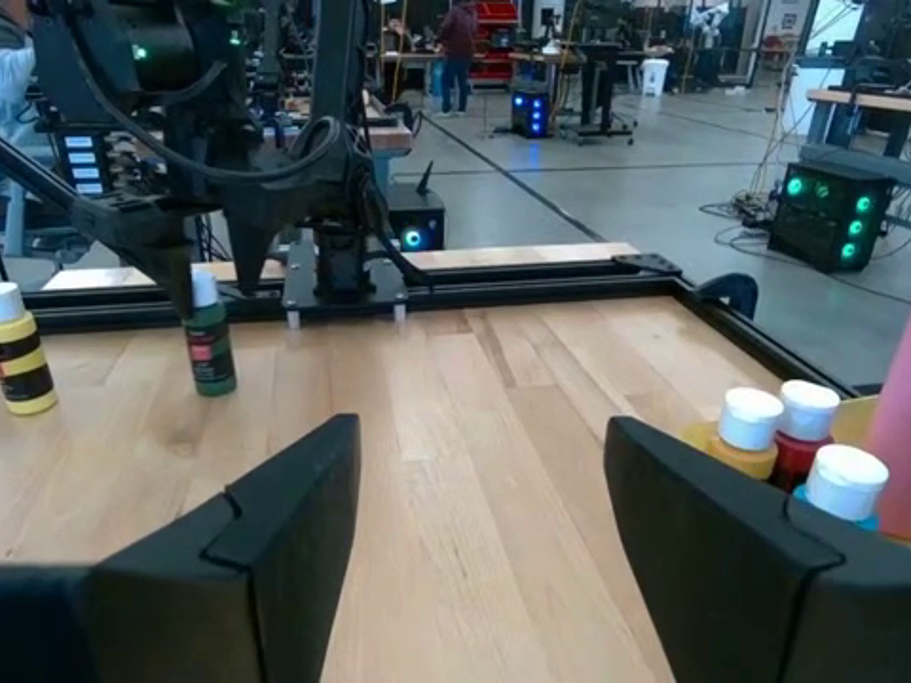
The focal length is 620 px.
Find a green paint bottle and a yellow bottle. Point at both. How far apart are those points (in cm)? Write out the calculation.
Green paint bottle: pixel (209, 342), depth ≈ 48.0 cm
Yellow bottle: pixel (6, 329), depth ≈ 44.4 cm
Gap across the image ≈ 13.6 cm
Depth gap = 48.0 - 44.4 = 3.6 cm
Distance = √(gap across the image² + depth gap²) = √(13.6² + 3.6²) = 14.1 cm
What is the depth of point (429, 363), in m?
0.553
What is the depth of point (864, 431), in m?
0.377
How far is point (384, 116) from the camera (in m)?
1.918
